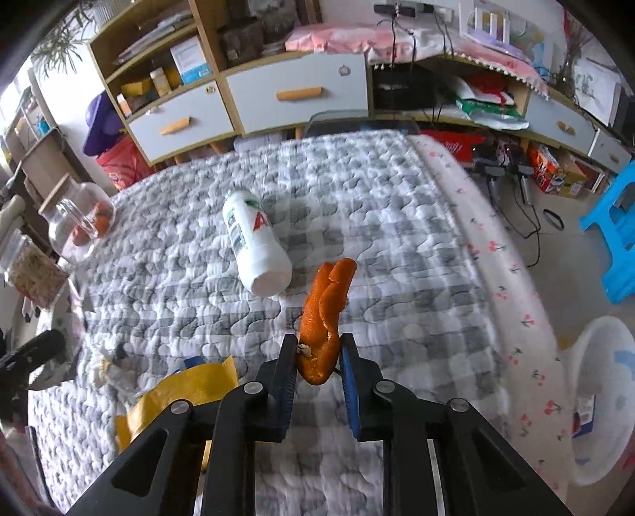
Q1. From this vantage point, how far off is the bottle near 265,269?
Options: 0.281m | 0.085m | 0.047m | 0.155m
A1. 0.155m

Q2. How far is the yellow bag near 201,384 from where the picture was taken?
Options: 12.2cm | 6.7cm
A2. 12.2cm

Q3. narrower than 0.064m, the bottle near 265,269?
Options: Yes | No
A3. Yes

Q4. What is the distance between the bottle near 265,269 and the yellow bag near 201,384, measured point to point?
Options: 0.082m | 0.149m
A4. 0.082m

